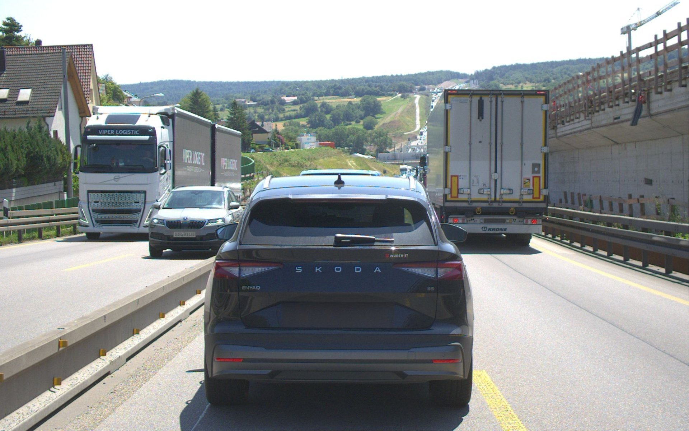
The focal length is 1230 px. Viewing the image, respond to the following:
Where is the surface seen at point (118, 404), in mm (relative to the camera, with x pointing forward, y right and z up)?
(8802, -1600, -1372)

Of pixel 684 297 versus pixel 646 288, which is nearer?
pixel 684 297

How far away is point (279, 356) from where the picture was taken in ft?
24.3

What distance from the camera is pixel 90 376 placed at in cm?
921

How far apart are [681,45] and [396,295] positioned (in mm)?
28477

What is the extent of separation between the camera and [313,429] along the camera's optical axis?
7.84 metres

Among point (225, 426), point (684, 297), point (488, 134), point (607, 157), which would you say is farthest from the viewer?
point (607, 157)

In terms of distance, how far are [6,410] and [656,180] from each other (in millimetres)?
37893

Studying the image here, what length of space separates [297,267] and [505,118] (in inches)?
916

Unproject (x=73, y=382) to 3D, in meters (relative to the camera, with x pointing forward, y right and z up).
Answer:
(8.50, -1.86, -1.18)

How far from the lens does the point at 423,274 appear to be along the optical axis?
754 cm

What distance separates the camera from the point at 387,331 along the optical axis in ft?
24.4

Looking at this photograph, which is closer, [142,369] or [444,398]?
[444,398]

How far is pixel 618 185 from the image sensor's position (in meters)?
50.0

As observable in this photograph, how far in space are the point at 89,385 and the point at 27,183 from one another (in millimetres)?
60471

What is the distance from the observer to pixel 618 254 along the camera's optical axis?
94.2ft

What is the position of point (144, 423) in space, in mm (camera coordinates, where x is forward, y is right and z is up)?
(8021, -1290, -1375)

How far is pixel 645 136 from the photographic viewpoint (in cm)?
4321

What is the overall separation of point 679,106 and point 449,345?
2888 centimetres

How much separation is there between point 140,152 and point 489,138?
13224 mm

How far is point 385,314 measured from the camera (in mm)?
7462

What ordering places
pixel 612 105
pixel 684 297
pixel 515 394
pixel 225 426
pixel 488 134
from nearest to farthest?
pixel 225 426 → pixel 515 394 → pixel 684 297 → pixel 488 134 → pixel 612 105

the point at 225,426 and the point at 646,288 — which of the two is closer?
the point at 225,426
